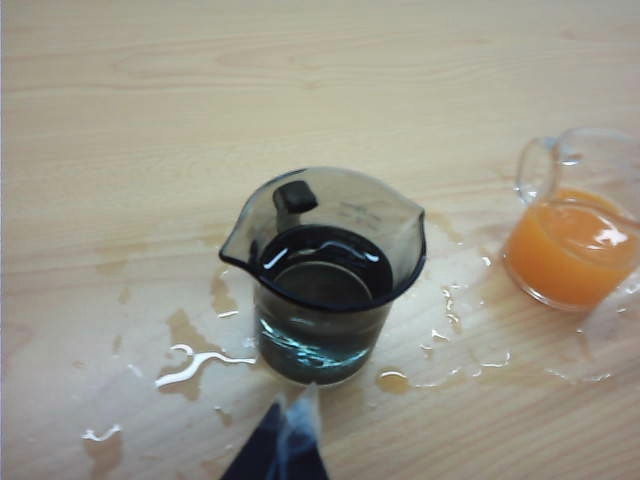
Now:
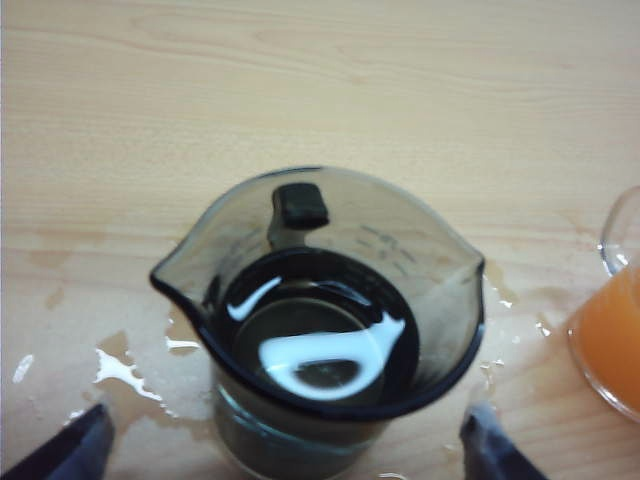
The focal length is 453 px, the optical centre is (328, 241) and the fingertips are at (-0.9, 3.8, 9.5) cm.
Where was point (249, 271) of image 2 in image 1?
[270, 246]
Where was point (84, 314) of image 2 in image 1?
[150, 302]
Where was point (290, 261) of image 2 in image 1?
[295, 236]
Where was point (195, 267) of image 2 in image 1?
[242, 245]
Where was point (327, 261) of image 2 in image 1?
[320, 232]
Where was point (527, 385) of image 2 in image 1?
[477, 297]
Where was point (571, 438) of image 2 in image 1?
[511, 326]
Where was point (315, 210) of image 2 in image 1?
[307, 198]
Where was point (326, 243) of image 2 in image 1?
[317, 220]
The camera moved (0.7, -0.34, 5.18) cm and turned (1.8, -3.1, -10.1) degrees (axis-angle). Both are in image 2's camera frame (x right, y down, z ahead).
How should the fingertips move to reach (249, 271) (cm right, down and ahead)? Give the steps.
Match in image 1: (270, 246)
Lens distortion: small
Corrected for the turn = (270, 246) rotated by (-1.8, 3.1, 10.1) degrees = (293, 252)
Parallax in x = 293 - 249 = 44 px
Pixels from centre = 293 - 328 = -35 px
Depth = (focal length × move right - pixels from centre × move ahead) / parallax = (453 × 0.7 - (-35) × 5.18) / 44 = (317.1 - (-181.3)) / 44 = 498.4 / 44 = 11.3 cm
Right of the camera = (x - centre x) × depth / focal length = (249 - 328) × 11.3 / 453 = -2.0 cm
Down from the camera = (y - centre y) × depth / focal length = (271 - 241) × 11.3 / 453 = 0.7 cm
From the fingertips = (right, down, depth) - fingertips = (-2.0, 0.7, 11.3) - (-0.9, 3.8, 9.5) = (-1.1, -3.1, 1.8) cm
Between the fingers? no
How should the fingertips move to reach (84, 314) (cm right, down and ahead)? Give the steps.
Match in image 1: (150, 302)
Lens distortion: small
Corrected for the turn = (150, 302) rotated by (-1.8, 3.1, 10.1) degrees = (168, 286)
Parallax in x = 168 - 84 = 84 px
Pixels from centre = 168 - 328 = -160 px
Depth = (focal length × move right - pixels from centre × move ahead) / parallax = (453 × 0.7 - (-160) × 5.18) / 84 = (317.1 - (-828.8)) / 84 = 1145.9 / 84 = 13.6 cm
Right of the camera = (x - centre x) × depth / focal length = (84 - 328) × 13.6 / 453 = -7.3 cm
Down from the camera = (y - centre y) × depth / focal length = (314 - 241) × 13.6 / 453 = 2.2 cm
From the fingertips = (right, down, depth) - fingertips = (-7.3, 2.2, 13.6) - (-0.9, 3.8, 9.5) = (-6.4, -1.6, 4.1) cm
Between the fingers? no
